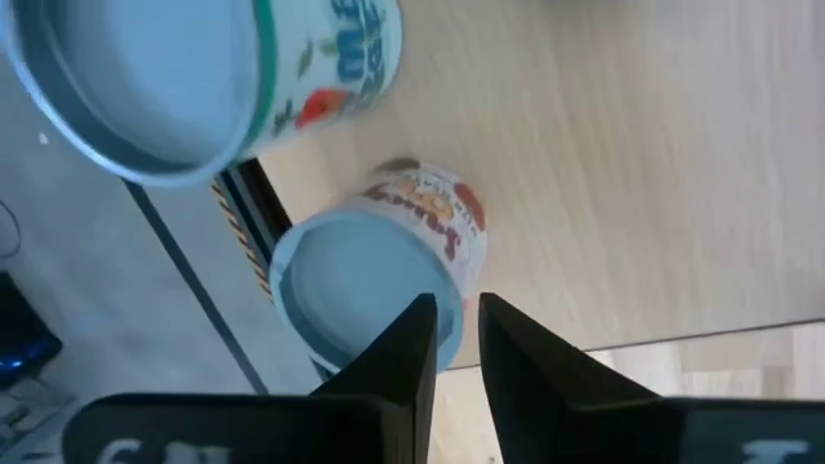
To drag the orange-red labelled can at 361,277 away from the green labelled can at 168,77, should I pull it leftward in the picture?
no
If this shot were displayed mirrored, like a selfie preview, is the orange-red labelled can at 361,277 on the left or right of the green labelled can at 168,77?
left
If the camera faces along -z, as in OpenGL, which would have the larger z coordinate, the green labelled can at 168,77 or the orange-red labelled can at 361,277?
the green labelled can
